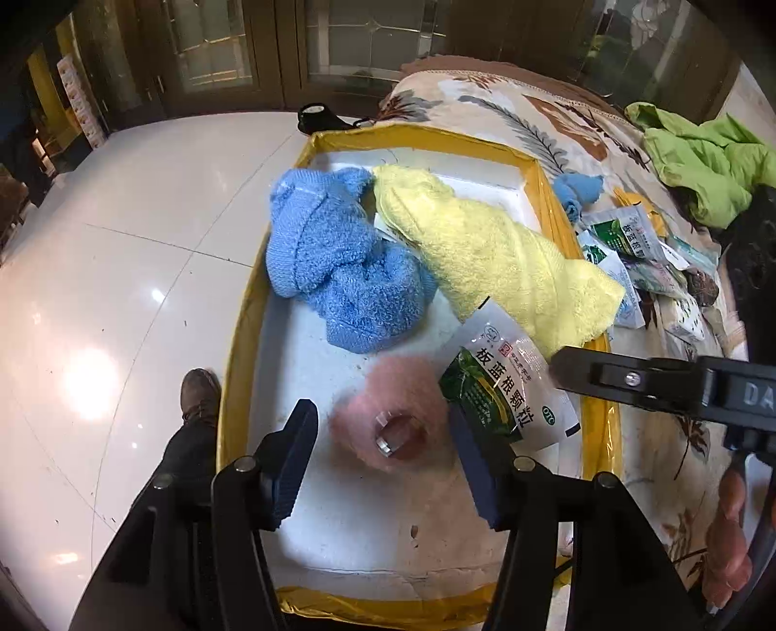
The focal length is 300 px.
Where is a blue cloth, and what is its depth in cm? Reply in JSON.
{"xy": [364, 283], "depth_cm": 12.9}
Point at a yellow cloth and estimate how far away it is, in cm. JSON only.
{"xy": [478, 255], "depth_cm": 13.5}
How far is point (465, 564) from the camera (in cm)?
11.9
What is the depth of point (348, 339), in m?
0.139
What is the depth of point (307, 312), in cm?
16.4
